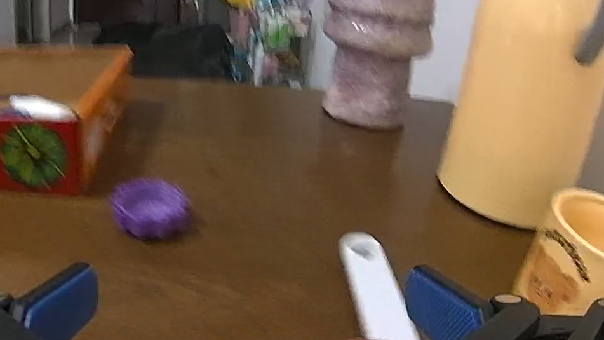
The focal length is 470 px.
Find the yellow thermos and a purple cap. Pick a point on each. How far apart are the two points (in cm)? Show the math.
Yellow thermos: at (531, 72), depth ~ 32.2 cm
Purple cap: at (152, 198), depth ~ 33.1 cm
Difference in the image plane ~ 30.6 cm
Depth difference = 33.1 - 32.2 = 0.9 cm
Total distance = sqrt(difference in the image plane**2 + depth difference**2) = sqrt(30.6**2 + 0.9**2) = 30.6 cm
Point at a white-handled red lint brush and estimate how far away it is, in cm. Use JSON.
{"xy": [375, 301], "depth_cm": 25.2}
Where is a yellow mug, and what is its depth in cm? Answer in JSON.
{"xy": [597, 269], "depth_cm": 20.6}
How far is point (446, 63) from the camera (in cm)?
85.7
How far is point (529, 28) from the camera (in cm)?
31.5
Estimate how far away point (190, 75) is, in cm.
156.6
